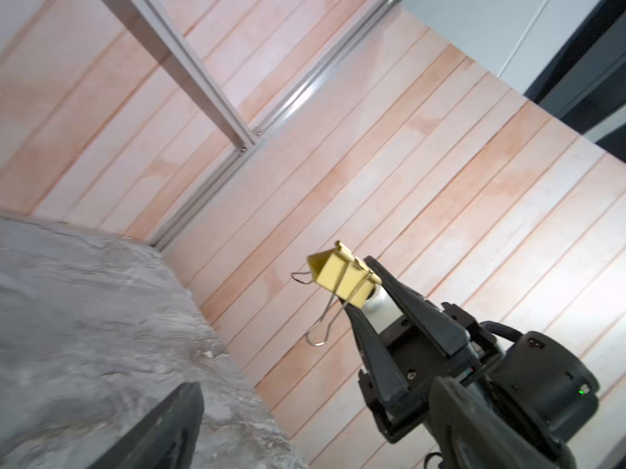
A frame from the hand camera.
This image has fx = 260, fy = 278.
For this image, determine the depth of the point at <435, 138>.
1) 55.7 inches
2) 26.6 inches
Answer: 2
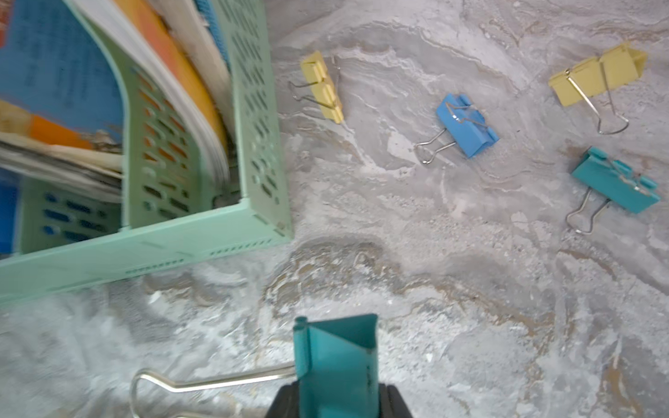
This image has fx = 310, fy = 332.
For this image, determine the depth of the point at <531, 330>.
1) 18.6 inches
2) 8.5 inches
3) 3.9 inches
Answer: 2
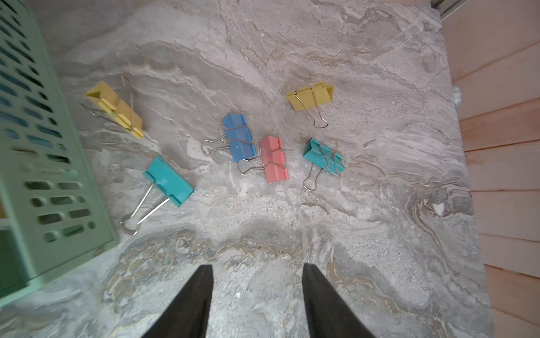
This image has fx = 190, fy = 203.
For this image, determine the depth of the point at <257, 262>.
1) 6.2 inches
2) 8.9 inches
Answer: 2
